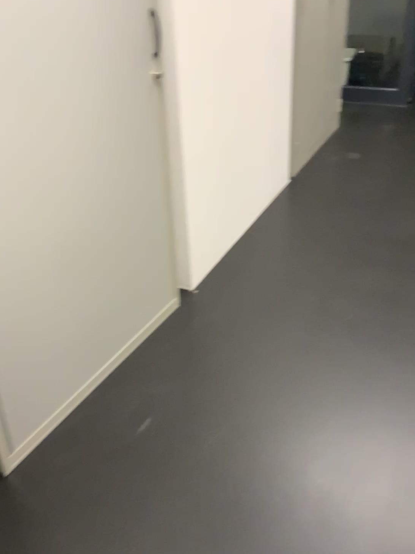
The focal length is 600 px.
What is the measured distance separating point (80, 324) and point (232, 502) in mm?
742

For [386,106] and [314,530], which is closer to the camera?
[314,530]

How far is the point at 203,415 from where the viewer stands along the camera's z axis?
1.98 meters

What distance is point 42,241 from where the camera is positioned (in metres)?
1.73

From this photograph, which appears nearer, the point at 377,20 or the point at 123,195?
the point at 123,195

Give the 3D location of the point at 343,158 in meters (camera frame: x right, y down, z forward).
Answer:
(0.88, -0.77, 3.92)

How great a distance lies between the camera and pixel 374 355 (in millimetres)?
2211

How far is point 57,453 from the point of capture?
1.86m

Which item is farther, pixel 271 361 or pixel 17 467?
pixel 271 361

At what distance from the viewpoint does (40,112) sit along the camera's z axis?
1.60 m

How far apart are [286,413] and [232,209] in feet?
4.29

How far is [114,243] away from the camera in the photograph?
6.79 feet

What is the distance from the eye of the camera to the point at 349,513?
1.65 meters

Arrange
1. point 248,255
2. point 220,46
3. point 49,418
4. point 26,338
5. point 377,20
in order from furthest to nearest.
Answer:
point 377,20 → point 248,255 → point 220,46 → point 49,418 → point 26,338

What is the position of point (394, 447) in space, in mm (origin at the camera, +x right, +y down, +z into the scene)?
(561, 510, 1836)

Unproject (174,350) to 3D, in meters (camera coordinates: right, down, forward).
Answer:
(-0.12, 0.28, 2.28)

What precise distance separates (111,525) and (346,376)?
0.94 metres

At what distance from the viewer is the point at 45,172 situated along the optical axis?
167cm

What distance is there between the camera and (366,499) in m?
1.68

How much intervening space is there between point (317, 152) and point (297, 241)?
1289 millimetres

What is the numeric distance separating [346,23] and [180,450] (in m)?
3.85

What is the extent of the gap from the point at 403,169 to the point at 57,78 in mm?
2614

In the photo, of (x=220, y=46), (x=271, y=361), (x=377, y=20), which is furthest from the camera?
(x=377, y=20)
